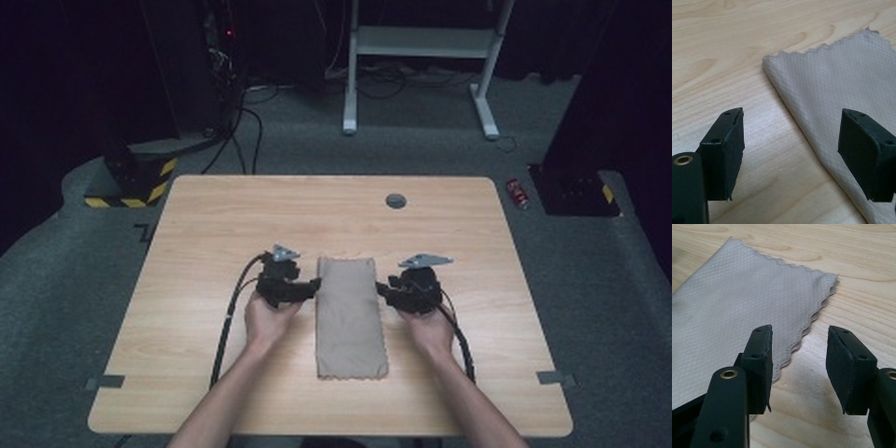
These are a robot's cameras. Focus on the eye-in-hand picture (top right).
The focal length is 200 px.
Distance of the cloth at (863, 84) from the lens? 16.4 centimetres
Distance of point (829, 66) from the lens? 16.6 centimetres
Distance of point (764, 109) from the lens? 13.4 centimetres
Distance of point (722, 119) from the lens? 8.4 centimetres
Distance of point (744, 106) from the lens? 13.2 centimetres
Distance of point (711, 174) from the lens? 6.9 centimetres
